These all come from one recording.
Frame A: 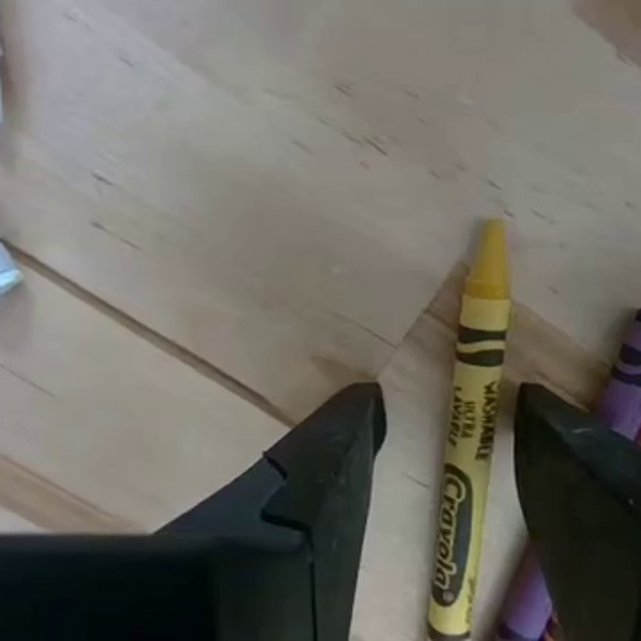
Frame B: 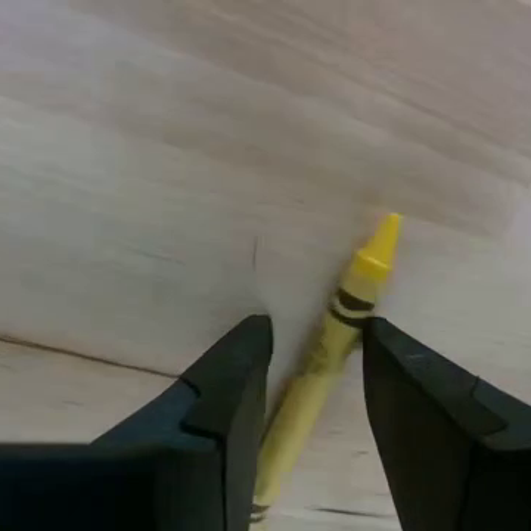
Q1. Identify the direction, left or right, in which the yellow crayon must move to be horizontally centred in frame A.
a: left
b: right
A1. a

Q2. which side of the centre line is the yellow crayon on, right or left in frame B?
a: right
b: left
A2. a

